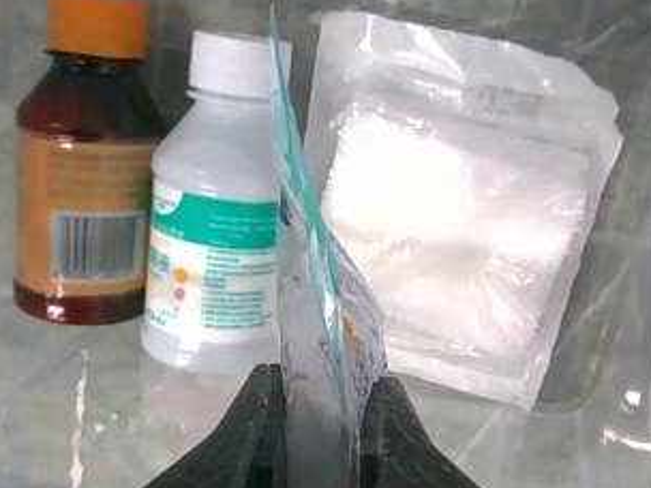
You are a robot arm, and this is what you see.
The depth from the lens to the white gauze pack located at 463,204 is 25 centimetres.
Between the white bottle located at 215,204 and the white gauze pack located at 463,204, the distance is 7 centimetres.
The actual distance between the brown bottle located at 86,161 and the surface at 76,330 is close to 9 centimetres.
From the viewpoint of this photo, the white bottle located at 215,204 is 24 centimetres away.
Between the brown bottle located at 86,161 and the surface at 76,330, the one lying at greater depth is the surface at 76,330.
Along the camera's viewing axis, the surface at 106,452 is 33 centimetres out.
